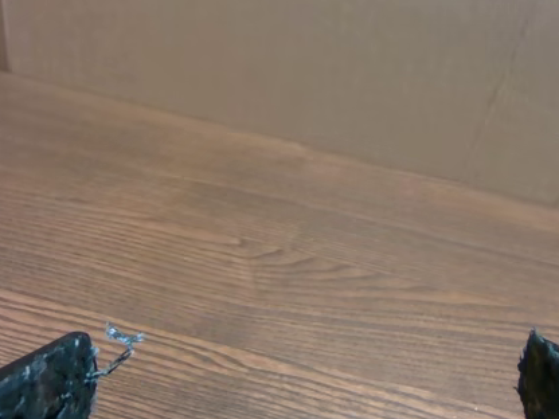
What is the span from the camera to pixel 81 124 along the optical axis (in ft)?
1.844

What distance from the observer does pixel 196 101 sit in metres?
0.630

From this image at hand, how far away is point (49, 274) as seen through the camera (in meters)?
0.337

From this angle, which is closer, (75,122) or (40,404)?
(40,404)

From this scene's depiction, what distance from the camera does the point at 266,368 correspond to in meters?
0.293

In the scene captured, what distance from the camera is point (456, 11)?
50.9 cm

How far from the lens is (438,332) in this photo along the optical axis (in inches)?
13.63

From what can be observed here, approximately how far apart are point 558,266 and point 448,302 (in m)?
0.180

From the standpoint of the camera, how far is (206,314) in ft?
1.068

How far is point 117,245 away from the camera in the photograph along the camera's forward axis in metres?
0.377

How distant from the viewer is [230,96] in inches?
24.23

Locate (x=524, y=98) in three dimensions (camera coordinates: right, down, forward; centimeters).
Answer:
(31.9, -14.4, 54.0)

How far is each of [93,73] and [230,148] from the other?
24.1cm

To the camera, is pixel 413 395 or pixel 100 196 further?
pixel 100 196

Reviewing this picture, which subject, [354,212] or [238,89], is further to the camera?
[238,89]

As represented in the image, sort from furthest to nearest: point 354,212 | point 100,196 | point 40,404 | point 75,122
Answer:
point 75,122
point 354,212
point 100,196
point 40,404

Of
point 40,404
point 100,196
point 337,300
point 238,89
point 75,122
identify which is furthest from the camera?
point 238,89

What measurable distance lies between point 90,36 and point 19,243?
1.217 feet

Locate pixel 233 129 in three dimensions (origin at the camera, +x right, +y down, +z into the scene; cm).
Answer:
(-6.5, -11.4, 62.9)

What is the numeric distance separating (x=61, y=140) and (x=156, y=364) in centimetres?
34.0

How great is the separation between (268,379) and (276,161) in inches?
12.76

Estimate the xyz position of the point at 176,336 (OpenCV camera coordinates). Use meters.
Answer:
(-0.069, 0.087, 0.305)

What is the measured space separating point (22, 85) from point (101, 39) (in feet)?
0.430
